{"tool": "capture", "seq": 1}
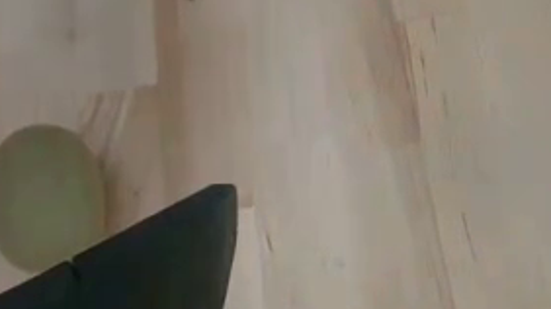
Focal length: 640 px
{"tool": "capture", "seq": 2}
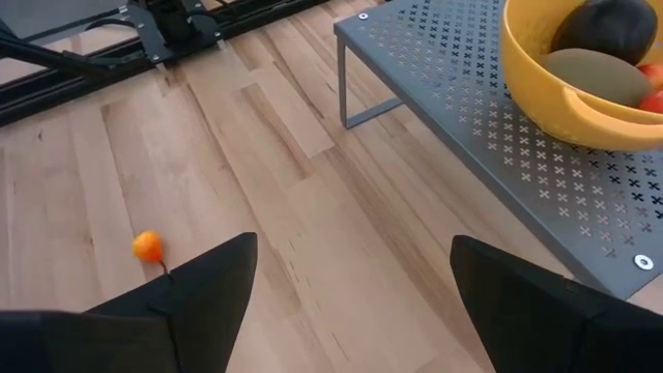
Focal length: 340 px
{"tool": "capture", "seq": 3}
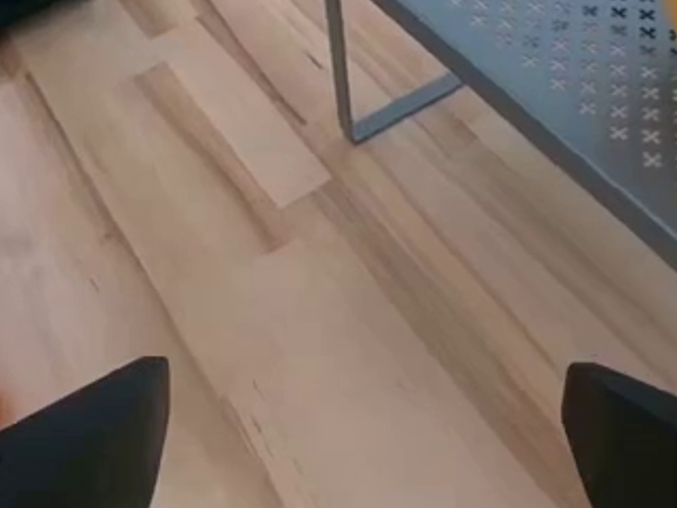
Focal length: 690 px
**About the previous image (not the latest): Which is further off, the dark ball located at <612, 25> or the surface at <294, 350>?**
The surface at <294, 350>

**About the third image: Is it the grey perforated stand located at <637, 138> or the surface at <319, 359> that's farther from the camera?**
The surface at <319, 359>

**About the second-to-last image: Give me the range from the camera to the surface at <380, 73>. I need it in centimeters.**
30.3 cm

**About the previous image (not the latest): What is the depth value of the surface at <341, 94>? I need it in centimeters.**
41.4 cm

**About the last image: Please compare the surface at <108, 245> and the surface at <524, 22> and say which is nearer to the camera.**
The surface at <524, 22>

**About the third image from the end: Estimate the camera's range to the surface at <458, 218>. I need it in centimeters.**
32.1 cm

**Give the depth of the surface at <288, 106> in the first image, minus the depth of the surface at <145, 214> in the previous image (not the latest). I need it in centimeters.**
-6.2 cm

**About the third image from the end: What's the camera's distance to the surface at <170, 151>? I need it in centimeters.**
35.7 cm

